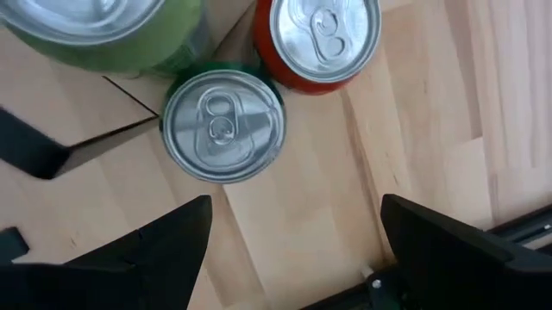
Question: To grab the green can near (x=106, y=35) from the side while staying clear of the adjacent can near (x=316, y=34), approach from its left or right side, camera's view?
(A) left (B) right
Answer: (A)

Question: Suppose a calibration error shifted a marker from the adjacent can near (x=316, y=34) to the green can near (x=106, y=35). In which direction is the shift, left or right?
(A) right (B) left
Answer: (B)

